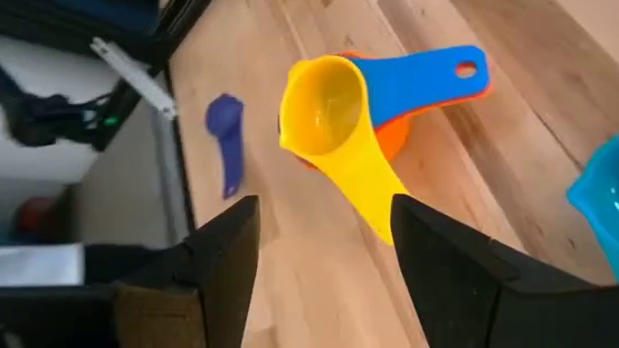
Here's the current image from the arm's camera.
**Question:** Tell me how much farther the gripper must advance to line up with the light blue cup located at [607, 193].
**Answer:** The light blue cup located at [607, 193] is 56 mm ahead.

**Question:** does the gripper need to shift left to line up with the light blue cup located at [607, 193]
Write 1 for yes and 0 for no.
**Answer:** 0

